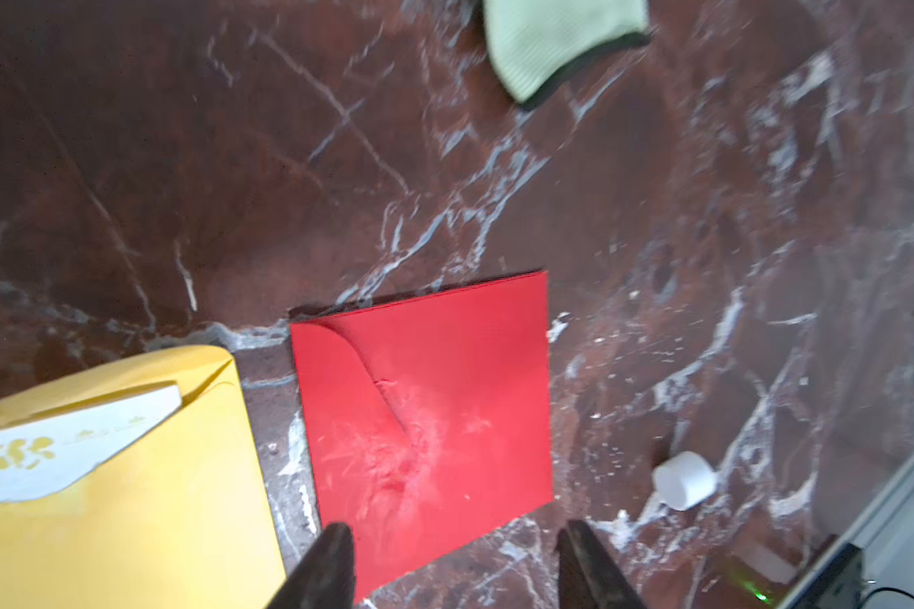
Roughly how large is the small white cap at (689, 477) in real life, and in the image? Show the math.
True size ≈ 3.2 cm
Opposite edges: (660, 496), (709, 465)
Size in pixels = √((709 − 660)² + (496 − 465)²) = 58 px
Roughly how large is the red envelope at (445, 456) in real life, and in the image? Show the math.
True size ≈ 10.9 cm
Opposite edges: (413, 299), (463, 544)
Size in pixels = √((463 − 413)² + (544 − 299)²) = 250 px
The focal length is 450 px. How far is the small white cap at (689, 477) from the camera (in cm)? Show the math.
Distance = focal length × true size ÷ size in pixels = 450 × 3.2 ÷ 58 = 24.8 cm
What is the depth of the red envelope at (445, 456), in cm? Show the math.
Distance = focal length × true size ÷ size in pixels = 450 × 10.9 ÷ 250 = 19.6 cm
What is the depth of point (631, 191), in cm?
21.8
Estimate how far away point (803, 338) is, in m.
0.318
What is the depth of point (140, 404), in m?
0.134
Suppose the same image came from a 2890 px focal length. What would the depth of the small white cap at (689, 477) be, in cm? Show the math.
Distance = focal length × true size ÷ size in pixels = 2890 × 3.2 ÷ 58 = 159.4 cm
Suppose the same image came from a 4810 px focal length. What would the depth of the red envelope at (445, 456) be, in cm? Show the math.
Distance = focal length × true size ÷ size in pixels = 4810 × 10.9 ÷ 250 = 209.7 cm
